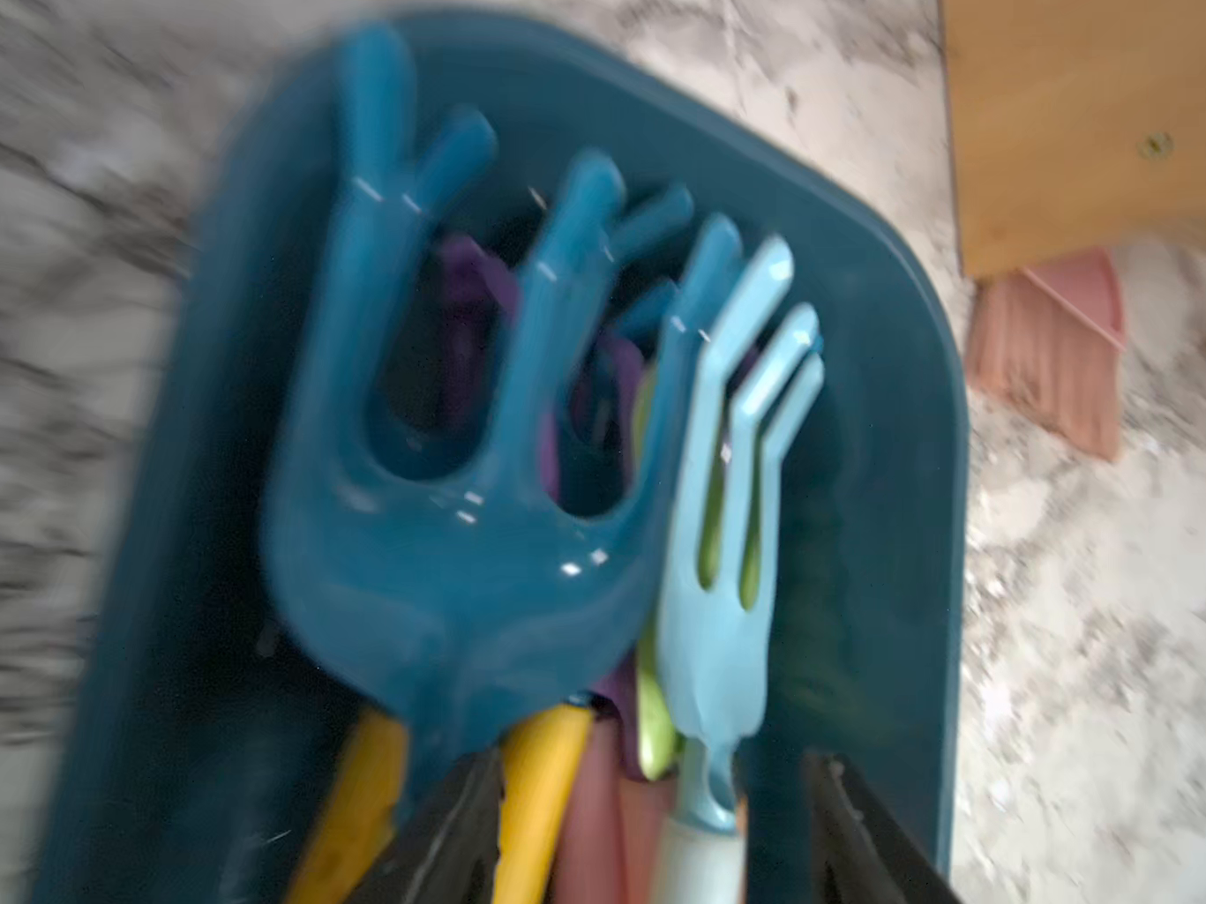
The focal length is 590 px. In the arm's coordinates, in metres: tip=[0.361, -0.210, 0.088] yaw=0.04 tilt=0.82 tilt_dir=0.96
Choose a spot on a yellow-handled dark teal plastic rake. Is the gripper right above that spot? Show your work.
Yellow-handled dark teal plastic rake: pixel (435, 583)
Spot straight below the gripper: (494, 685)
Offset right in the picture ≈ -0.030 m
Offset up in the picture ≈ 0.029 m
Picture right, in the arm's axes = (cos(yaw), sin(yaw)) = (cos(0.04), sin(0.04)) = (0.999, 0.040)
Picture up, in the arm's axes = (-sin(yaw), cos(yaw)) = (-0.040, 0.999)
Move = offset right · picture right + offset up · picture up = -0.030 · (0.999, 0.040) + 0.029 · (-0.040, 0.999) = (-0.031, 0.028) m
Goal = tip + move = (0.361, -0.210) + (-0.031, 0.028) = (0.330, -0.182) m
Distance to move = √((-0.031)² + 0.028²) = 0.042 m
Lined up (within 0.02 m)? 0.042 ≥ 0.02, so no
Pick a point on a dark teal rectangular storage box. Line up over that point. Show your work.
Dark teal rectangular storage box: pixel (894, 501)
Spot straight below the gripper: (494, 685)
Offset right in the picture ≈ 0.094 m
Offset up in the picture ≈ 0.045 m
Picture right, in the arm's axes = (cos(yaw), sin(yaw)) = (cos(0.04), sin(0.04)) = (0.999, 0.040)
Picture up, in the arm's axes = (-sin(yaw), cos(yaw)) = (-0.040, 0.999)
Move = offset right · picture right + offset up · picture up = 0.094 · (0.999, 0.040) + 0.045 · (-0.040, 0.999) = (0.092, 0.049) m
Goal = tip + move = (0.361, -0.210) + (0.092, 0.049) = (0.453, -0.161) m
Distance to move = √(0.092² + 0.049²) = 0.104 m
Lined up before moving (within 0.02 m)? 0.104 ≥ 0.02, so no
